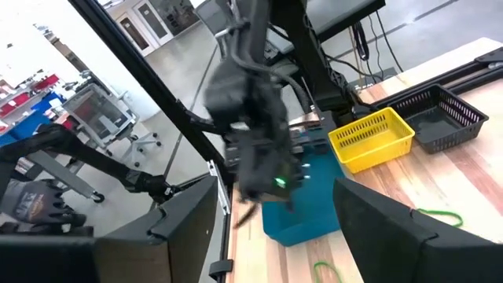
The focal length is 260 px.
[request] For the yellow bin seen at (372,140) to be deleted by the crop, which half of the frame should be trimmed off, right or left?
[reply] right
[request] With x growing to the right, is centre_x minus the yellow bin seen at (372,140)'s x less than zero?
[reply] yes
